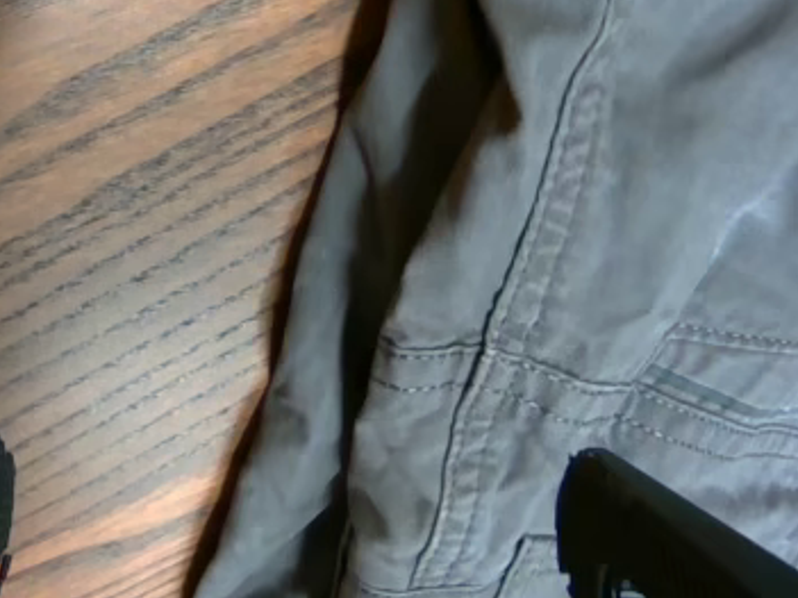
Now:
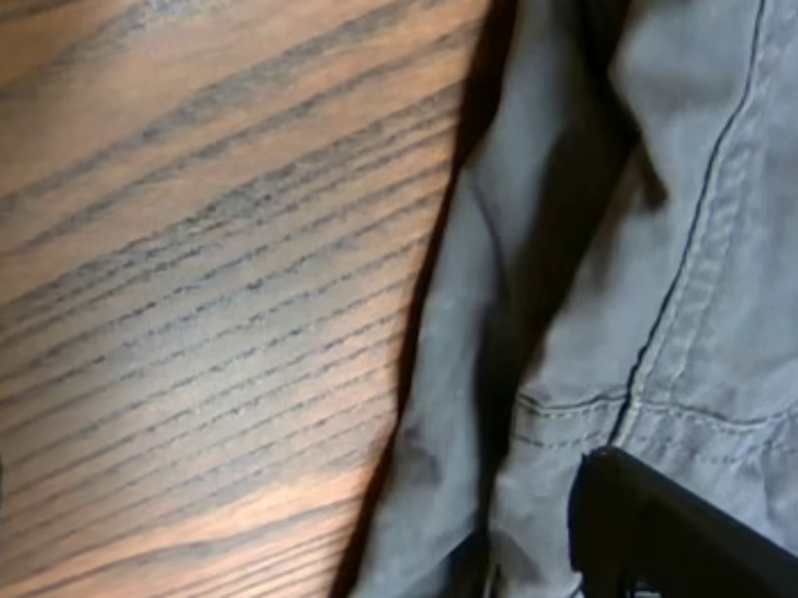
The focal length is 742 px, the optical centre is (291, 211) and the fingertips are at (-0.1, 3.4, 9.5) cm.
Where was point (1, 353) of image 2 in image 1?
out of view
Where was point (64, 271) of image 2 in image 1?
out of view
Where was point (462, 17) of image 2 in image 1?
out of view
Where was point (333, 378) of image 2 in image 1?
[231, 366]
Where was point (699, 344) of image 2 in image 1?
[553, 291]
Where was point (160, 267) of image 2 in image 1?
[38, 265]
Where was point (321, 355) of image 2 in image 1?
[217, 344]
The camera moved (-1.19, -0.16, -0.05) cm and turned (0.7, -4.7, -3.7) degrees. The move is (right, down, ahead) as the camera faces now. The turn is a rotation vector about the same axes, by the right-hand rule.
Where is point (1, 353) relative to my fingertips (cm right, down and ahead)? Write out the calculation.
Same point in image 1: out of view, so can't triangulate
Estimated depth ~ 14.6 cm
Right of the camera = (x - centre x) * depth / focal length = (1 - 291) * 14.6 / 742 = -5.7 cm
Down from the camera = (y - centre y) * depth / focal length = (353 - 211) * 14.6 / 742 = 2.8 cm
Offset = (right, down, depth) - fingertips = (-5.7, 2.8, 14.6) - (-0.1, 3.4, 9.5) = (-5.6, -0.6, 5.1) cm
Between the fingers? no
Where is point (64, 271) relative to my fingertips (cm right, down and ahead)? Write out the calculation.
Same point in image 1: out of view, so can't triangulate
Estimated depth ~ 14.2 cm
Right of the camera = (x - centre x) * depth / focal length = (64 - 291) * 14.2 / 742 = -4.3 cm
Down from the camera = (y - centre y) * depth / focal length = (271 - 211) * 14.2 / 742 = 1.1 cm
Offset = (right, down, depth) - fingertips = (-4.3, 1.1, 14.2) - (-0.1, 3.4, 9.5) = (-4.2, -2.3, 4.7) cm
Between the fingers? no
